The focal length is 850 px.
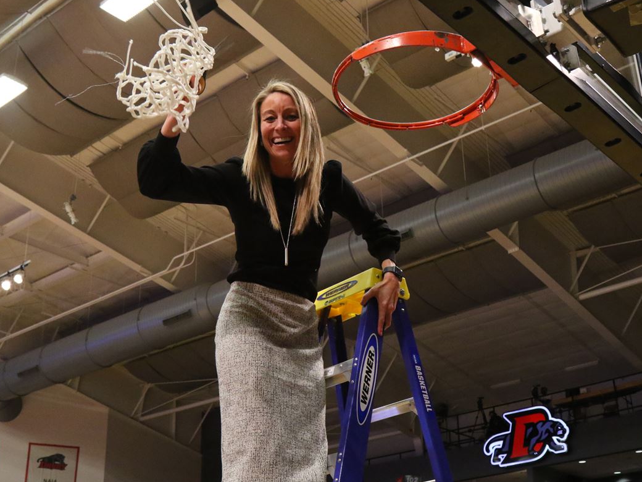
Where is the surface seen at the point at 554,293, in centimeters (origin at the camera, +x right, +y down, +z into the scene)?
(385, 86, 1412)

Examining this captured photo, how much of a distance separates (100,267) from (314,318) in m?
13.7

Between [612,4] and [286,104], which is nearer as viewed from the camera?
[286,104]

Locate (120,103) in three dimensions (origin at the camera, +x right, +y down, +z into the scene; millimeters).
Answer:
(-2038, -1398, 8570)

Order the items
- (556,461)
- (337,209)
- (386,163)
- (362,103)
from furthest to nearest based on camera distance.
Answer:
(556,461)
(386,163)
(362,103)
(337,209)

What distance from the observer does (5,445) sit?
17.3m

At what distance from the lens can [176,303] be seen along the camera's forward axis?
13.8m

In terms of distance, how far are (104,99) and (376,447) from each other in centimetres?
1341

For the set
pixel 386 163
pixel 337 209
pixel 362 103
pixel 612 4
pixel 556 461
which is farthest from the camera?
pixel 556 461

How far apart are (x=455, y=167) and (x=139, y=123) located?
4.37m

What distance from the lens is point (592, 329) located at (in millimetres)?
15606

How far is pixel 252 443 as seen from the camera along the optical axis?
1979 mm

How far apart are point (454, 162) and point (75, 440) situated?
11141mm

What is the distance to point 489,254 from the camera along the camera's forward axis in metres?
12.9

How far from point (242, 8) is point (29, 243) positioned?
22.4 feet

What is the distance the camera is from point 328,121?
10022 mm

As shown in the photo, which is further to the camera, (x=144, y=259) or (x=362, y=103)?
(x=144, y=259)

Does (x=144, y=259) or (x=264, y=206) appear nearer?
(x=264, y=206)

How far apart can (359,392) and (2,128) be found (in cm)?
795

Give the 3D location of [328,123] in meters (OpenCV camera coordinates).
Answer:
(0.08, -1.39, 10.05)

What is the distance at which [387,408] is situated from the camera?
2841 mm

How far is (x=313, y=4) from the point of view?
936 centimetres

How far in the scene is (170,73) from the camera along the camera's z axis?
2523mm
